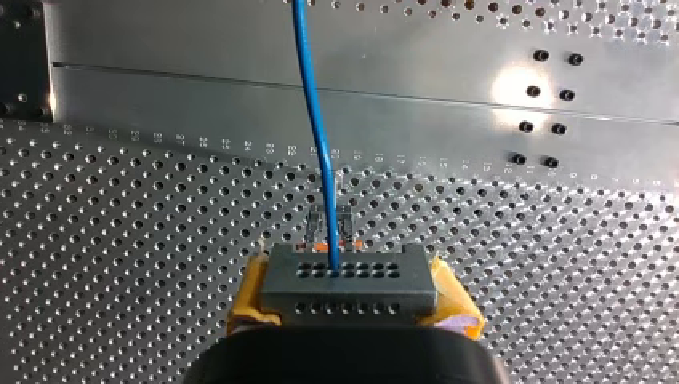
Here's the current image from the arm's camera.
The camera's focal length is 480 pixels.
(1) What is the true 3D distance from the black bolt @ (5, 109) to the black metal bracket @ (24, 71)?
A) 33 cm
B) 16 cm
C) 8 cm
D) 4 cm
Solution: D
